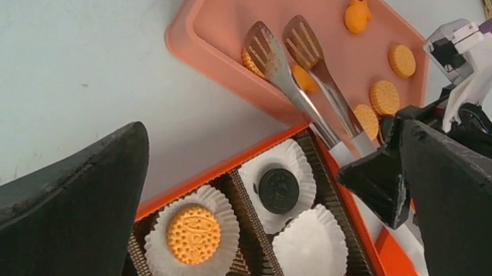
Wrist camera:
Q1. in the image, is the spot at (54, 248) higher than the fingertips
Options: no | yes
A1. no

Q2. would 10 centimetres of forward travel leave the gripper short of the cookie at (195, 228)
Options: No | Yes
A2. No

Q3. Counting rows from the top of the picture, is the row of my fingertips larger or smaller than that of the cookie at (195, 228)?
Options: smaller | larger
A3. smaller

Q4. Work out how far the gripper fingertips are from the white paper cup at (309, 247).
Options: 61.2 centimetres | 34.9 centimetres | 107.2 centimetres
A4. 34.9 centimetres

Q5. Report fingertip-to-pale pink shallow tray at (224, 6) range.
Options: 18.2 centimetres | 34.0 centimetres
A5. 34.0 centimetres

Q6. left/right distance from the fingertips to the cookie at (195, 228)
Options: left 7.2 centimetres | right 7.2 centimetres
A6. left 7.2 centimetres

